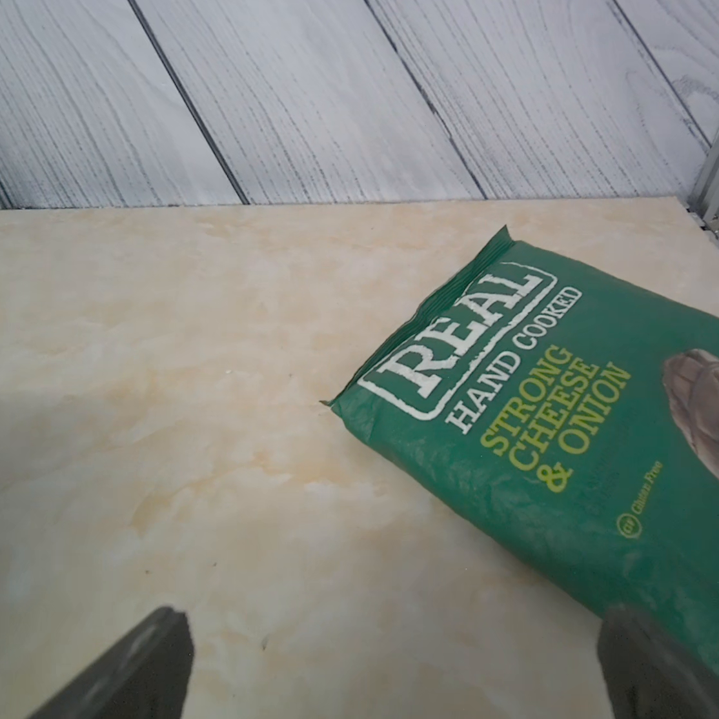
Would the green crisp bag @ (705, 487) remain out ahead of the end effector after it moves 2 in forward? Yes or no? Answer: yes
What left-right shift would put the TCP in line with the green crisp bag? Use a full sentence. Answer: Measured left/right from the fingertips, the green crisp bag sits 4.9 in right.
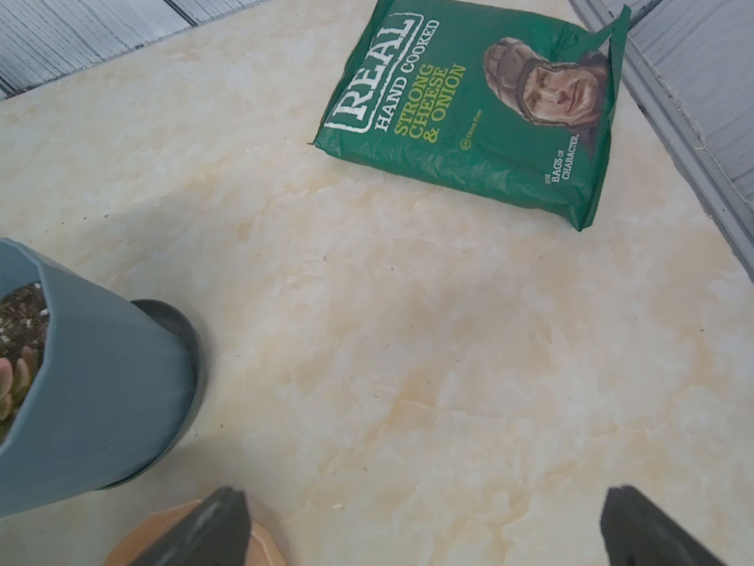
Would the green crisp bag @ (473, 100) remain out ahead of the end effector after it moves 15 in forward? Yes or no? Answer: no
What left-right shift would put the TCP in line with the green crisp bag? Use a full sentence. Answer: Measured left/right from the fingertips, the green crisp bag sits 1.5 in right.
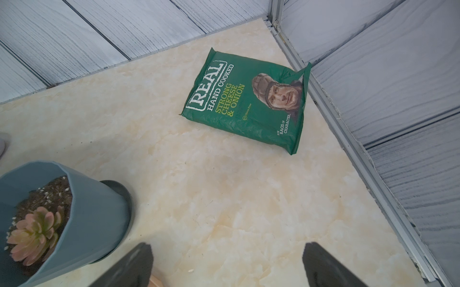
Would the green crisp bag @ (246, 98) remain out ahead of the end effector after it moves 20 in forward? Yes or no? Answer: no
What left-right shift would put the TCP in line with the green crisp bag? Use a full sentence. Answer: Measured left/right from the fingertips, the green crisp bag sits 1.4 in right.
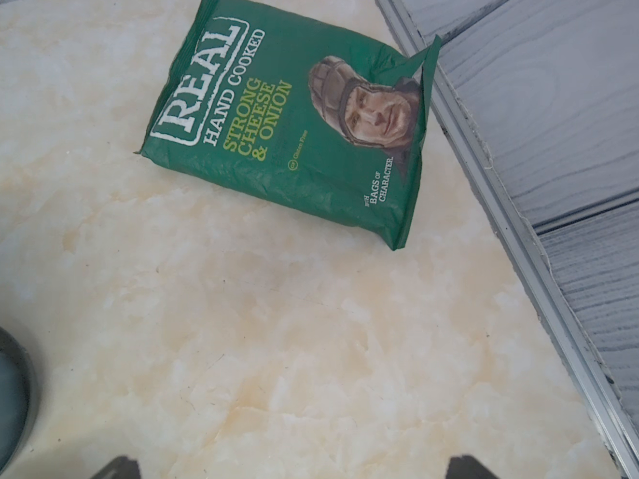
Would the crisp bag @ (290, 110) remain out ahead of the end effector after it moves 6 in forward? Yes or no? Answer: yes
What left-right shift would put the TCP in line with the crisp bag? Use a full sentence. Answer: Measured left/right from the fingertips, the crisp bag sits 0.2 in left.
